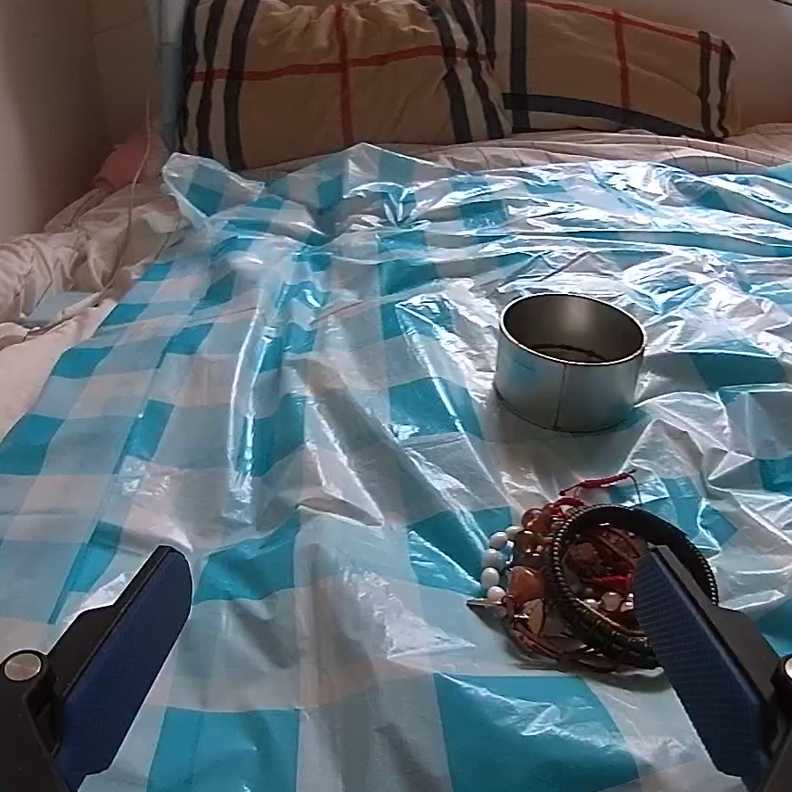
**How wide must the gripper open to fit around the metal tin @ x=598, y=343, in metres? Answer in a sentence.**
To grasp the metal tin @ x=598, y=343, the gripper must open about 0.090 metres.

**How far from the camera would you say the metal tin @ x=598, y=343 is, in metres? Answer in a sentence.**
The range from the camera to the metal tin @ x=598, y=343 is 0.384 metres.

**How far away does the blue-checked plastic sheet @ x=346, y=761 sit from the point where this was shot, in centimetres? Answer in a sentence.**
From the viewpoint of this photo, the blue-checked plastic sheet @ x=346, y=761 is 15.7 centimetres away.

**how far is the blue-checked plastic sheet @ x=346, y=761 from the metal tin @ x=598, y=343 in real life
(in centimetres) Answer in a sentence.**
The straight-line distance between the metal tin @ x=598, y=343 and the blue-checked plastic sheet @ x=346, y=761 is 32.2 centimetres.

